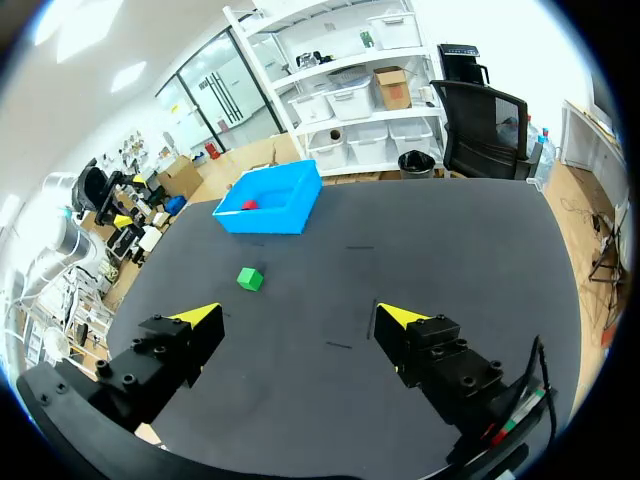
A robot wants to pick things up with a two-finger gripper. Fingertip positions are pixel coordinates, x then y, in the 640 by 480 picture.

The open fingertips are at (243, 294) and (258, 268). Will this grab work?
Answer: Yes

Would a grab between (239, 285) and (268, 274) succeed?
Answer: Yes

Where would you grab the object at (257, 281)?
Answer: [[243, 296], [261, 267]]

